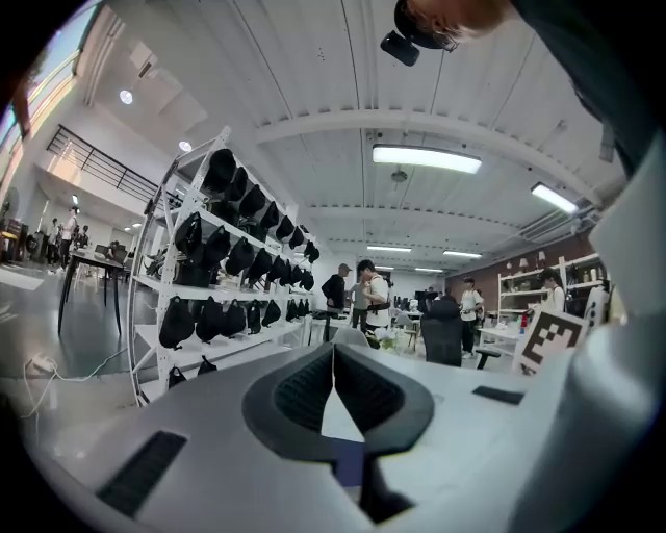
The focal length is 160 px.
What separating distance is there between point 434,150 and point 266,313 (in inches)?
91.01

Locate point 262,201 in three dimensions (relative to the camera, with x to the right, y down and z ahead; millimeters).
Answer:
(-511, -484, 1049)

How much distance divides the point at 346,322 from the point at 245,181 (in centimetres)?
202.3

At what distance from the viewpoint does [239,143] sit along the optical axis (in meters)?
1.325

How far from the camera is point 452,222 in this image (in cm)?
287.0

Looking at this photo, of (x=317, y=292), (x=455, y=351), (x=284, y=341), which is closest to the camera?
(x=455, y=351)

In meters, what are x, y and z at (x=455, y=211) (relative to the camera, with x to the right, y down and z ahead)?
(2.573, -1.169, 2.718)

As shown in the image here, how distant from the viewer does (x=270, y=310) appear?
135.7 centimetres

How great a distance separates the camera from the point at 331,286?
10.151ft

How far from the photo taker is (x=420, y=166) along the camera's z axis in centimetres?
184.5

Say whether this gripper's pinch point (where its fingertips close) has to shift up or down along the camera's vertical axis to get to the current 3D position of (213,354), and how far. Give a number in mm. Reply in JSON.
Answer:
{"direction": "down", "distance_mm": 512}

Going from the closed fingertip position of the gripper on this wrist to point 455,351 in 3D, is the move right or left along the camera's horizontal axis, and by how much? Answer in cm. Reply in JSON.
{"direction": "right", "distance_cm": 115.3}

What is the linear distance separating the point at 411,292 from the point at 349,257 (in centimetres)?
259.3

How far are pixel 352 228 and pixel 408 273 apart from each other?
277.0cm

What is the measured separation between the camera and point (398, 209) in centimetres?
307.1

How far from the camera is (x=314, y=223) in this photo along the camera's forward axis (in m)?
4.124

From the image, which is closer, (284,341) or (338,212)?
(284,341)

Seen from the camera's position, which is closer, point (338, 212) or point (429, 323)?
point (429, 323)

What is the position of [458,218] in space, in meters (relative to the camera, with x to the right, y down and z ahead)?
(2.746, -1.079, 2.824)

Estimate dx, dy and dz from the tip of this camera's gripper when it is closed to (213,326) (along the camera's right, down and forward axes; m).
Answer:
(-0.664, 0.273, 0.611)

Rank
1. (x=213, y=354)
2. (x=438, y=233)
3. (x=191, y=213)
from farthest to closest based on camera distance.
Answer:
(x=438, y=233), (x=213, y=354), (x=191, y=213)

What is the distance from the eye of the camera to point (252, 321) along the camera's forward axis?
113.9 centimetres

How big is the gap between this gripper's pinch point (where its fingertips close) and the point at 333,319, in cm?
222.9

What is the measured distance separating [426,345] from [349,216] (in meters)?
2.836

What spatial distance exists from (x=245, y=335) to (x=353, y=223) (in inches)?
138.83

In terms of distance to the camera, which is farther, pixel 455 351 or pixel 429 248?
pixel 429 248

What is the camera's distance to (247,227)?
130.7 centimetres
